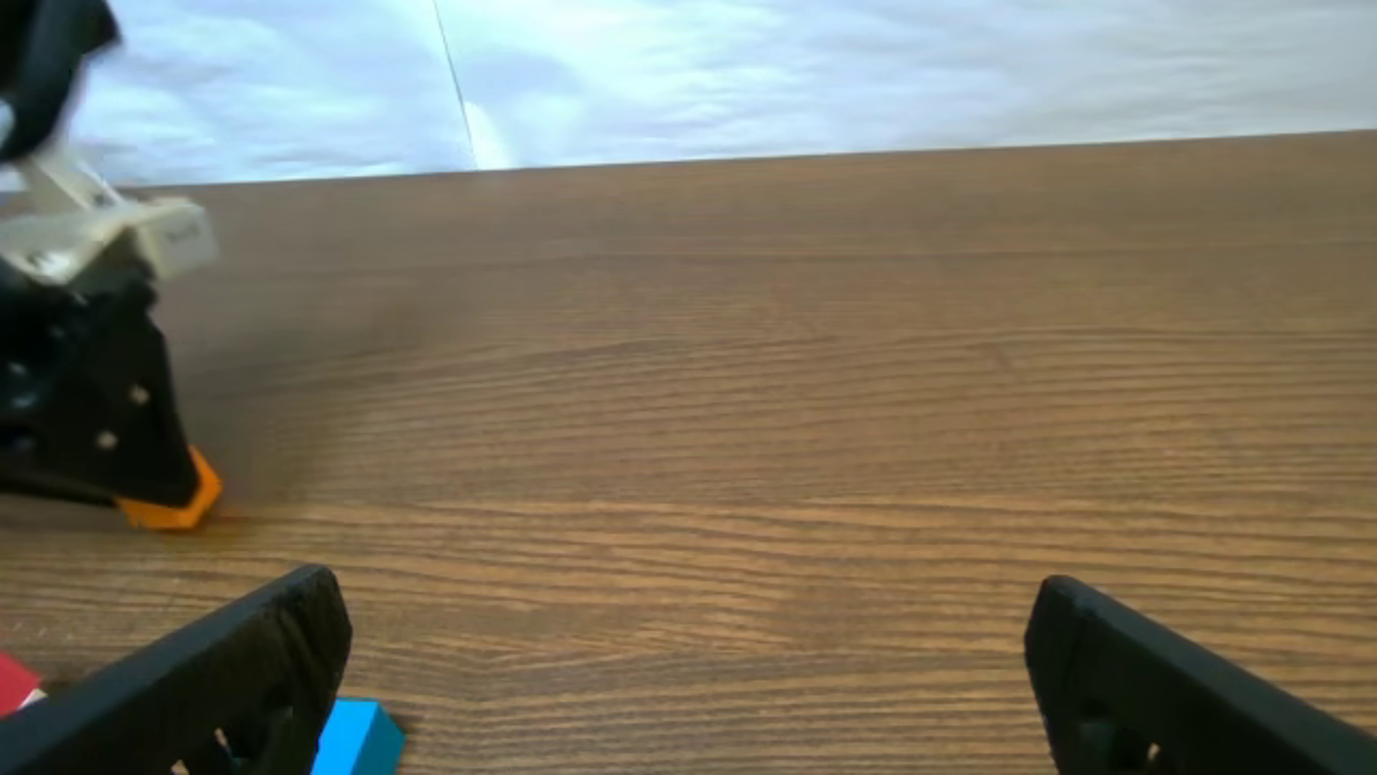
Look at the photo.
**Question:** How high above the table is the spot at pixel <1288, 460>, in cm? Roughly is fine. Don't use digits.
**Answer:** Zero centimetres

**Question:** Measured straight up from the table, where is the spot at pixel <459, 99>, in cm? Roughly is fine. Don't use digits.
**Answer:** Six centimetres

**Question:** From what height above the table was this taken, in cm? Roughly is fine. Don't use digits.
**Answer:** Twenty-four centimetres

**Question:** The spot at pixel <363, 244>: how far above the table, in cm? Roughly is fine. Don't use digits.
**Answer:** Zero centimetres

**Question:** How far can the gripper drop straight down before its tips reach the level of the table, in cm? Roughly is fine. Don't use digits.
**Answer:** Fifteen centimetres

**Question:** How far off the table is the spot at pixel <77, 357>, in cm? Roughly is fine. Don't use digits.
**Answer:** Eleven centimetres

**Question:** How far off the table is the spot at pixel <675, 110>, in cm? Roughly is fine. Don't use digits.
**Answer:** Four centimetres

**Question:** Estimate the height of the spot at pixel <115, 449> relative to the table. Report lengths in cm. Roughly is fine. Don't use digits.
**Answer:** Seven centimetres

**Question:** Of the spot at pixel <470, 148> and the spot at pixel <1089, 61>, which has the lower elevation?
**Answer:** The spot at pixel <470, 148>

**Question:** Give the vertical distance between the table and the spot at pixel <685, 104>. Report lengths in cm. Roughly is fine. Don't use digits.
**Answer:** Five centimetres

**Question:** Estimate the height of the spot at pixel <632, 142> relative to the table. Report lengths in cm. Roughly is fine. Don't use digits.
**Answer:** Two centimetres

